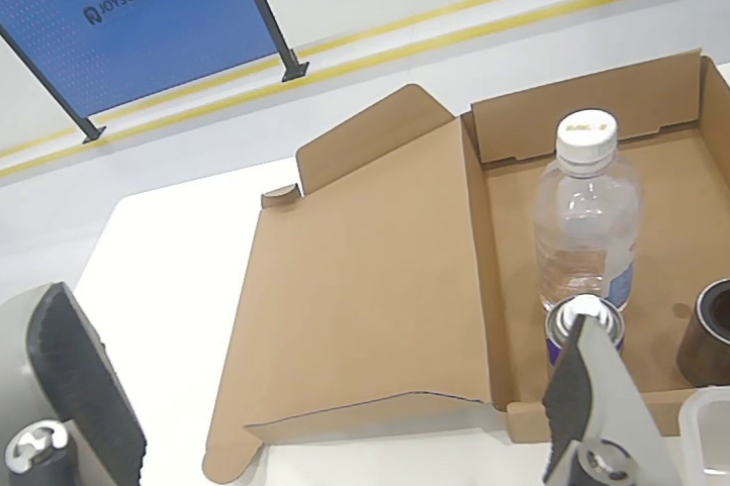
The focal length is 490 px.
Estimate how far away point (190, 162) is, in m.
2.436
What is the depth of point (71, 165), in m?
2.998
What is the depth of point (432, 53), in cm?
217.6
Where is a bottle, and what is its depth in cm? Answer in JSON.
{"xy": [588, 192], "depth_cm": 27.7}
